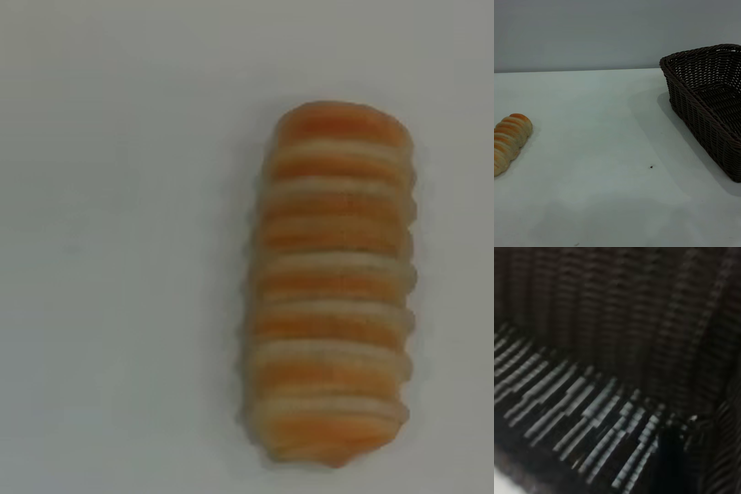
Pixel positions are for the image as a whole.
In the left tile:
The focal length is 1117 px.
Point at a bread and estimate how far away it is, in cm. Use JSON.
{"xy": [332, 282], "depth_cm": 42.9}
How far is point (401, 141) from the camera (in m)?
0.451
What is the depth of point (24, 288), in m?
0.474
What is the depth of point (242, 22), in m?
0.500
